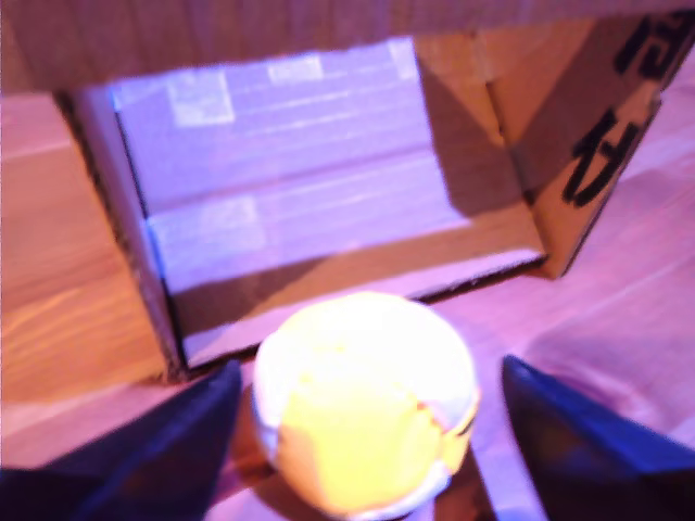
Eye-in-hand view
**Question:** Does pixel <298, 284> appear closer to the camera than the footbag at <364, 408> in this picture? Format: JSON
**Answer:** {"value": false}

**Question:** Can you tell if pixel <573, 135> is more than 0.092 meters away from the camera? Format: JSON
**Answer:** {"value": true}

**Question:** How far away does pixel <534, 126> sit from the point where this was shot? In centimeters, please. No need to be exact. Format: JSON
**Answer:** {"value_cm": 17}

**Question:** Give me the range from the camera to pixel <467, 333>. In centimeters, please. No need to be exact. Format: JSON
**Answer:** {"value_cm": 17}

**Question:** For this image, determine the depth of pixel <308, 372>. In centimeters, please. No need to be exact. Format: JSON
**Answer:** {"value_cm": 11}

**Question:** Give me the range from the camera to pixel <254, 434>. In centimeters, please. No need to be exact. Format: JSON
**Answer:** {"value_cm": 14}

